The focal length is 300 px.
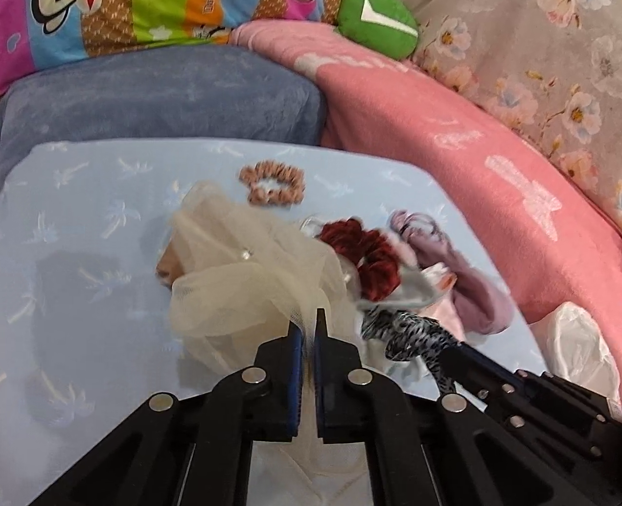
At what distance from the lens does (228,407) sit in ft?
0.223

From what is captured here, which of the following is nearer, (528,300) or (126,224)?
(126,224)

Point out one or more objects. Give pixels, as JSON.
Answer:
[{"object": "cream tulle scrunchie", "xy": [231, 278]}]

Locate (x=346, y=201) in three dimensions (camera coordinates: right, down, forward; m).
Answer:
(0.044, -0.064, 0.365)

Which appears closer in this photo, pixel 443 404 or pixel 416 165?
pixel 443 404

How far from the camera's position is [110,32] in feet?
1.482

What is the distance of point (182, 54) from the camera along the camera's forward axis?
0.608 m

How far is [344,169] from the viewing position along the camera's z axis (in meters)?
0.412

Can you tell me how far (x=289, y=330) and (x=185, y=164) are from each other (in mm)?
292

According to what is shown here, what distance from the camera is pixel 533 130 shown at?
80.8 cm

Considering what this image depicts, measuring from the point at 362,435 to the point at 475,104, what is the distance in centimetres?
124.9

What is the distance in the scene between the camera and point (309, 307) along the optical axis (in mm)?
125

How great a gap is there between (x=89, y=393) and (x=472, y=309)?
33.3 centimetres

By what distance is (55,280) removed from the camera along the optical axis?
7.58 inches

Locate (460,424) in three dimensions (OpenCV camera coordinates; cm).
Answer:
(3.8, 4.4, 6.0)

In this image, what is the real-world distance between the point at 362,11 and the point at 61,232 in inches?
46.83

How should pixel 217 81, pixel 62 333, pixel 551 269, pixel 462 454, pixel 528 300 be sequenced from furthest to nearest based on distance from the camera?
1. pixel 217 81
2. pixel 528 300
3. pixel 551 269
4. pixel 62 333
5. pixel 462 454

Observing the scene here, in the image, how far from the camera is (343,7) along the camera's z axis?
2.862 feet
